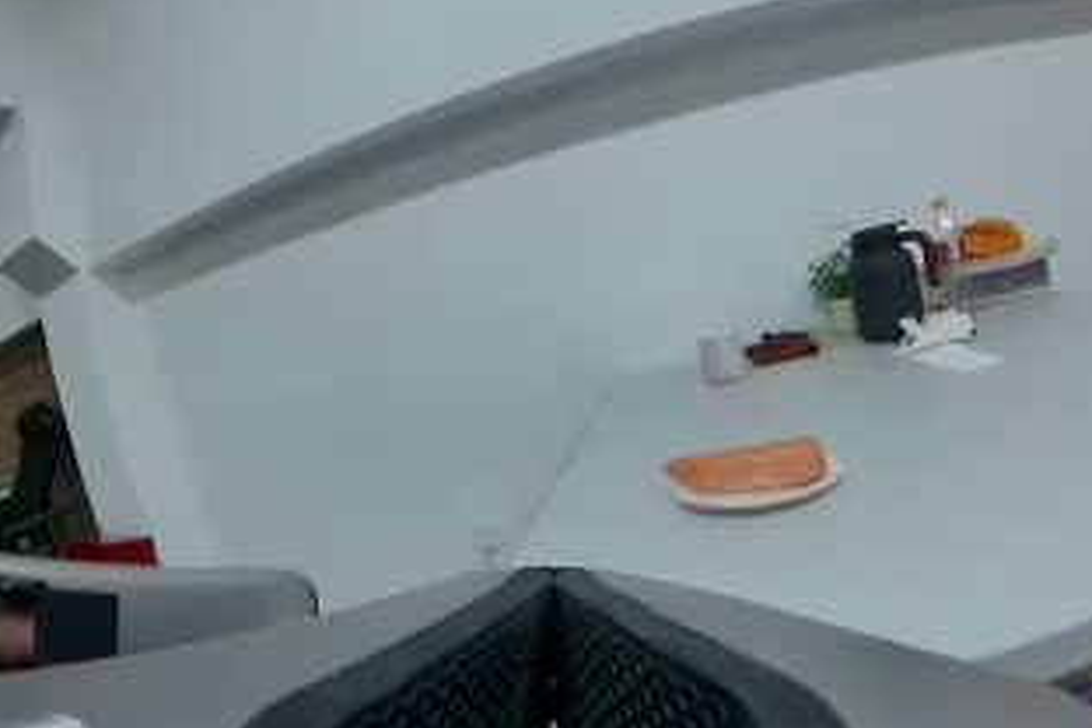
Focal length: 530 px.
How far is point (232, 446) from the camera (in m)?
1.528
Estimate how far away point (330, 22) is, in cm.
118.6
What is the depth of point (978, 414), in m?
0.497
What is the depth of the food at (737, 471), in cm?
53.7
